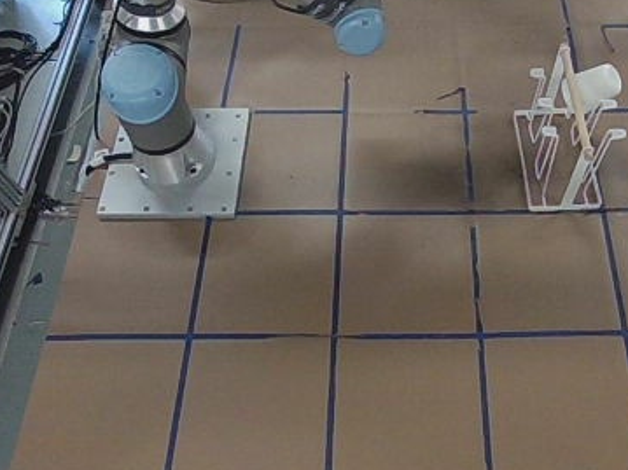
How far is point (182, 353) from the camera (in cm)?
105.2
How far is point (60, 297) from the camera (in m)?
1.098
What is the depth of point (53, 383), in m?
1.027
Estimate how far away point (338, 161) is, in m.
1.236
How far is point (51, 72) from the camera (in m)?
2.257
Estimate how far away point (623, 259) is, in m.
1.125
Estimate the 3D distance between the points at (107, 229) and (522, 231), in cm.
74.5
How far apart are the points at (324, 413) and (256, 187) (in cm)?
45.3
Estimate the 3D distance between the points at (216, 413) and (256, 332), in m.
0.141
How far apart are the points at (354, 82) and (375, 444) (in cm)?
73.7
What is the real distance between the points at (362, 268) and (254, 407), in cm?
29.3
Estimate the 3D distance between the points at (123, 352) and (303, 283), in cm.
31.0
